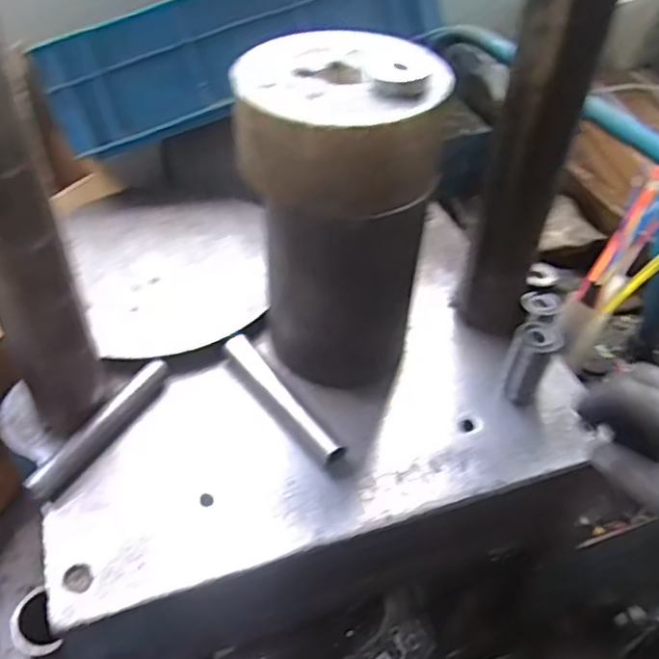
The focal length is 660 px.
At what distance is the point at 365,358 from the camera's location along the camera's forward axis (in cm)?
57.2

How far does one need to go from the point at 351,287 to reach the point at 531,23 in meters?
0.23

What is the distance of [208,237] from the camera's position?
695 millimetres

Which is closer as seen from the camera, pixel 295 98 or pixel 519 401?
pixel 295 98

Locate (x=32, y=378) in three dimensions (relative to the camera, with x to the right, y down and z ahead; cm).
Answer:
(-22.7, 3.7, 50.3)

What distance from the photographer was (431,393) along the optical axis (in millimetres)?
724

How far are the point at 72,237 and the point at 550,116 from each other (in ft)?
1.62

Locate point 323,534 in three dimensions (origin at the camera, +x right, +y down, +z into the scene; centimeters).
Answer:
(-0.5, 15.2, 48.7)

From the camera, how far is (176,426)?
56.3cm

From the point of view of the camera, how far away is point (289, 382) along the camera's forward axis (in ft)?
1.86

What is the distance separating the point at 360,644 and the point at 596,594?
12.16 inches

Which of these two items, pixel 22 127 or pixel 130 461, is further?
pixel 130 461

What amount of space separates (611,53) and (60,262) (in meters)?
1.10

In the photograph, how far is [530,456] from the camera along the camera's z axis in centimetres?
53.9

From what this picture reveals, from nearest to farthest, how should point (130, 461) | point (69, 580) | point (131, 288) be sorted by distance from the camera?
point (69, 580) < point (130, 461) < point (131, 288)

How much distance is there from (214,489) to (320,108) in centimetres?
29.4

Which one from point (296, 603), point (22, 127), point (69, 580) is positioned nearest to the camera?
point (22, 127)

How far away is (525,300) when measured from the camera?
63.3 cm

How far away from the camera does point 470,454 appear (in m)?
0.54

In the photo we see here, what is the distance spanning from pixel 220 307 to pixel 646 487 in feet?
1.29

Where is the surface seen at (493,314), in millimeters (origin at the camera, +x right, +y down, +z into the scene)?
(156, -14, 625)

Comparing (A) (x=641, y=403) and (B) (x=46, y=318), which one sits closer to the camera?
(A) (x=641, y=403)

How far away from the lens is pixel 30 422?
548 millimetres
